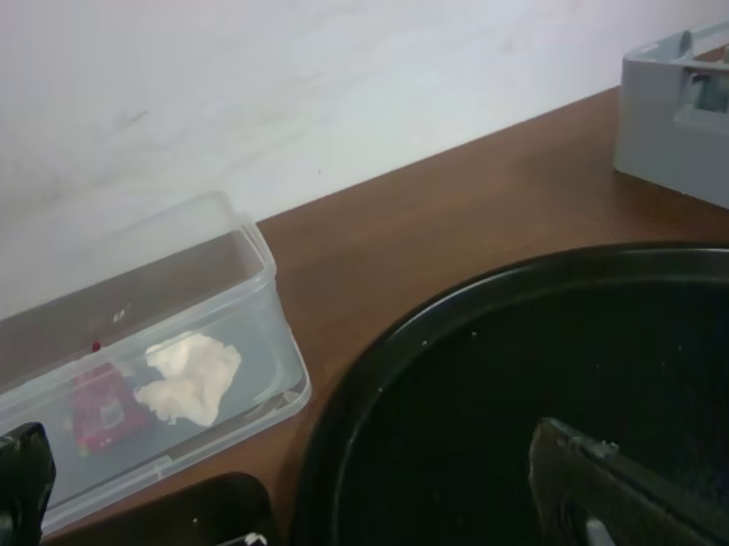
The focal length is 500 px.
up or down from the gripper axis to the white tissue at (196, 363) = down
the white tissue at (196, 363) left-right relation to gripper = left
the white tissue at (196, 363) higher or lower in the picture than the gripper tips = higher
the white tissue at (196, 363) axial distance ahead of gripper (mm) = 183
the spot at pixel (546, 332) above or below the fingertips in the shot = above
